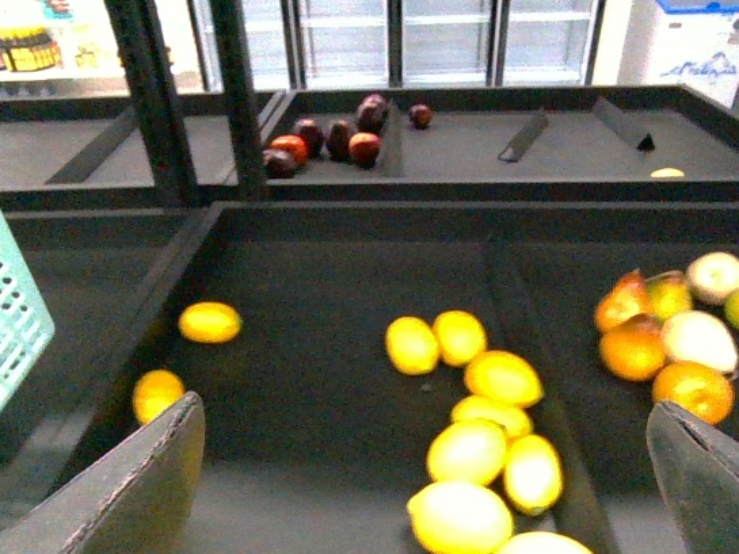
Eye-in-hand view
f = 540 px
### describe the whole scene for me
it looks like the produce section of a shop, with fruit scattered in mostly empty black bins. there are glass-door fridges along the back and a shelf of bottles or jars at the top left. the gripper's fingers poke in from the lower left and right.

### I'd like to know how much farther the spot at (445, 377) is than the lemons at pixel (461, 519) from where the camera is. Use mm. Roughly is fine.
242

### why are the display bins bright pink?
they're not pink, they're black.

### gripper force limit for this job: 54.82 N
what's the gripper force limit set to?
the gripper force limit is 54.82 N.

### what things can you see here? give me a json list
["yellow lemons", "orange fruits", "dark red fruits", "pale round produce", "black display bins", "glass-door fridges", "gripper fingers", "green perforated object"]

